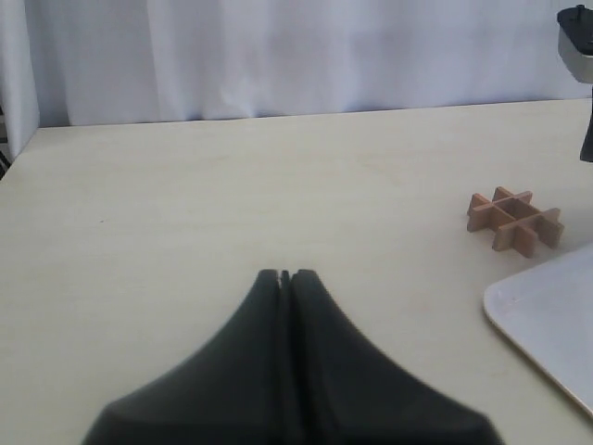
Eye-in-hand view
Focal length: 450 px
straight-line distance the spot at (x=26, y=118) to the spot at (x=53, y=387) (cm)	42.8
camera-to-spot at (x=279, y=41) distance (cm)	62.0
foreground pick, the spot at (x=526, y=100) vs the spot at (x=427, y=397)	spot at (x=427, y=397)
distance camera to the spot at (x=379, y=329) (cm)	34.3
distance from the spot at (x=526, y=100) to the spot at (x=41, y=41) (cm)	70.4
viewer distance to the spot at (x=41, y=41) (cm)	59.5
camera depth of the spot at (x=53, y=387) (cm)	30.8
